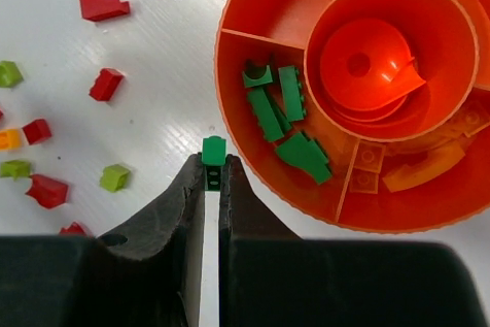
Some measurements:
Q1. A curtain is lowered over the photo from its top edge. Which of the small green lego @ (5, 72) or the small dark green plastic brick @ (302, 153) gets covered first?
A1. the small green lego

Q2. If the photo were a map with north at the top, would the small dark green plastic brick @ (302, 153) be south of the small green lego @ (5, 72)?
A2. yes

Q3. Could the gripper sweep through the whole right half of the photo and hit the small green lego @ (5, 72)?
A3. no

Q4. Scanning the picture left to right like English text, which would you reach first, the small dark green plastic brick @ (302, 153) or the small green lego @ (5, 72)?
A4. the small green lego

